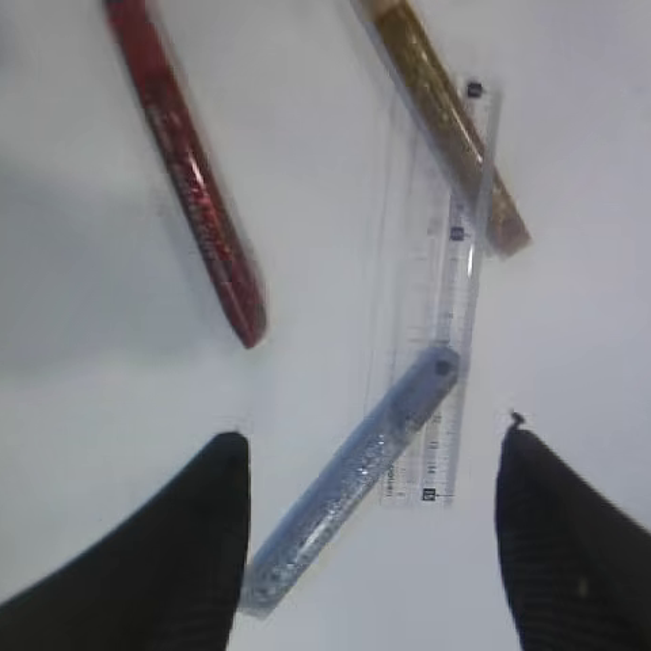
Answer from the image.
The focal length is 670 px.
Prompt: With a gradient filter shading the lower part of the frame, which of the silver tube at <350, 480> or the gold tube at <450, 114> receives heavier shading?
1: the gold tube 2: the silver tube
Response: 2

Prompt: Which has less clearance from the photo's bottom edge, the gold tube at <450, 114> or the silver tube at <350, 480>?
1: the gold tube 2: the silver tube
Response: 2

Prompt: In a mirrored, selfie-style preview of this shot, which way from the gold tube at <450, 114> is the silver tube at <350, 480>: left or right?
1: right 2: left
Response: 1

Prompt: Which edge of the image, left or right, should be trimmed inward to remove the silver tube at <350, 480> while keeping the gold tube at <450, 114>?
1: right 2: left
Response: 2

